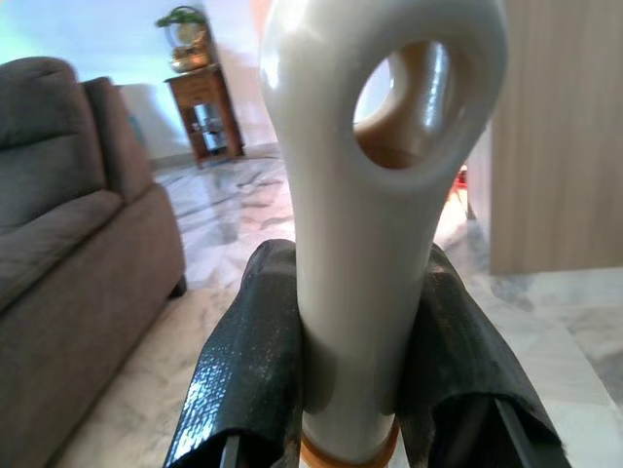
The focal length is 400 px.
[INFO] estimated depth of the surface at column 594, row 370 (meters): 0.899
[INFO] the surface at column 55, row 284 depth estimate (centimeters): 90.5
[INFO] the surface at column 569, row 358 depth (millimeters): 932
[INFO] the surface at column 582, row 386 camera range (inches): 34.4
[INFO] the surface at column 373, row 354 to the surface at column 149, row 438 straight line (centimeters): 111.1
